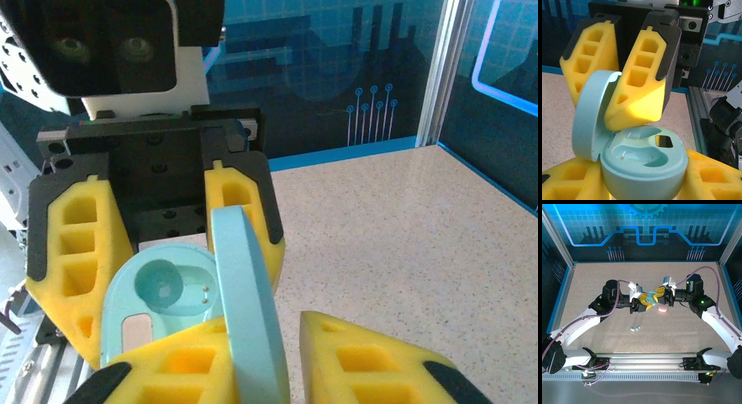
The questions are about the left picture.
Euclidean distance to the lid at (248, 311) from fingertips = 2.9 cm.
